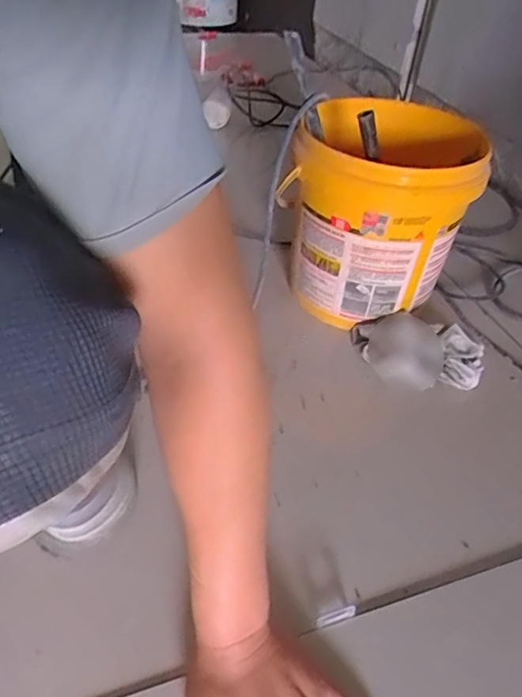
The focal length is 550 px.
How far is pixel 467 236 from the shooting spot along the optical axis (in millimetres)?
955

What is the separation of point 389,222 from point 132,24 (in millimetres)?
477

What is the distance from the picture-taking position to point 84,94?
21.5 cm

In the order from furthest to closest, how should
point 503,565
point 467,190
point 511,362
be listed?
1. point 511,362
2. point 467,190
3. point 503,565

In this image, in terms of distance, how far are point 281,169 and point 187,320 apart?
45.4 cm

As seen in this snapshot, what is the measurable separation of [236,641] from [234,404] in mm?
197

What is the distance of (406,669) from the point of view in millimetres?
580

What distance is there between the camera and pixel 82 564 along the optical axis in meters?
0.502

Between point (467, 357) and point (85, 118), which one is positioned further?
point (467, 357)

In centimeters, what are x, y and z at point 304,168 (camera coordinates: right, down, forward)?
(5.3, -21.8, 67.3)

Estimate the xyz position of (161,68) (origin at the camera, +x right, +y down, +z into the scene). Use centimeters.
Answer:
(-4.1, -11.6, 23.0)

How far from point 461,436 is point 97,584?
423mm

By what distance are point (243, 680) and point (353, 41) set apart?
1554 millimetres

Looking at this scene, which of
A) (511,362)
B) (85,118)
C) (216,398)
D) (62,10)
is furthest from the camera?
(511,362)

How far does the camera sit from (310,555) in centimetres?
51.5

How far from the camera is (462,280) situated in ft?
2.908

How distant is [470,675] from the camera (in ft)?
1.814

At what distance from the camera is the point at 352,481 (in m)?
0.581

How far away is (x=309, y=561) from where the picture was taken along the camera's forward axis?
512 mm

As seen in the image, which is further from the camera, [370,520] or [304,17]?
[304,17]

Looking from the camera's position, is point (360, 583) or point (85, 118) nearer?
point (85, 118)

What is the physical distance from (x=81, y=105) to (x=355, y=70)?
1484mm

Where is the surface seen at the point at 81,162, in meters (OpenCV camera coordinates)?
(-0.075, -0.077, 0.230)
